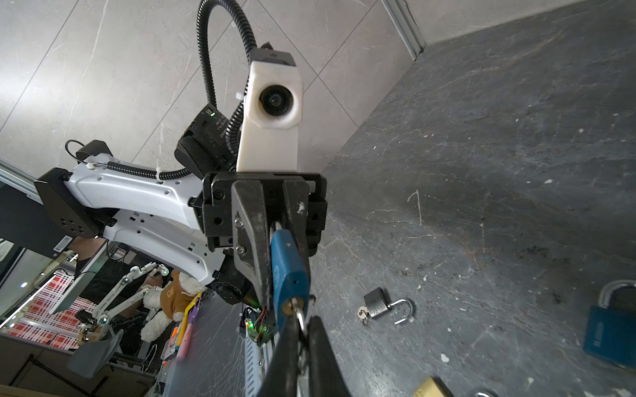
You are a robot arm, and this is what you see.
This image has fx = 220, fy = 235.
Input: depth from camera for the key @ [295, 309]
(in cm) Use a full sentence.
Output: In this image, the depth of the key @ [295, 309] is roughly 9.7 cm.
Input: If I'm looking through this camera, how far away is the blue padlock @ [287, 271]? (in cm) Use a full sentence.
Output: The distance between the lens and the blue padlock @ [287, 271] is 9.6 cm.
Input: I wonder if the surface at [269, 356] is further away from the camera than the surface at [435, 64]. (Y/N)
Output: N.
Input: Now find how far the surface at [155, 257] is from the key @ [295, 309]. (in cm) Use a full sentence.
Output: The surface at [155, 257] lies at a distance from the key @ [295, 309] of about 41.7 cm.
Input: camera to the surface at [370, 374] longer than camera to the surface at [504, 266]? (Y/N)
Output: Y.
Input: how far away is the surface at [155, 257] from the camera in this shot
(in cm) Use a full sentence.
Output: The z-distance from the camera to the surface at [155, 257] is 41.0 cm.
